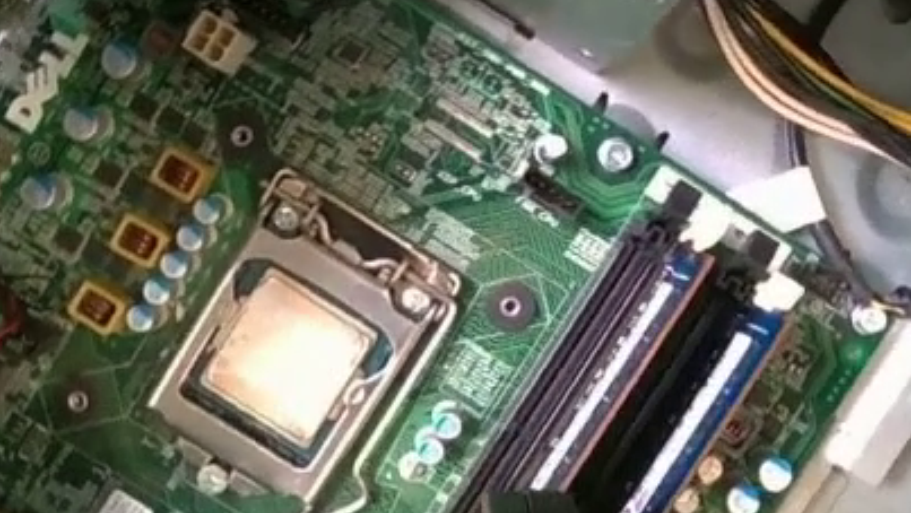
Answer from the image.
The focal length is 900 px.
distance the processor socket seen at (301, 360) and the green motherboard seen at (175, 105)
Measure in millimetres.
67 mm

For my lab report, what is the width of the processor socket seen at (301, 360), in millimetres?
50 mm

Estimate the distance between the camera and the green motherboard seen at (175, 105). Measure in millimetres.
210 mm

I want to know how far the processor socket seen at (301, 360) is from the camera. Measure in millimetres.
208 mm

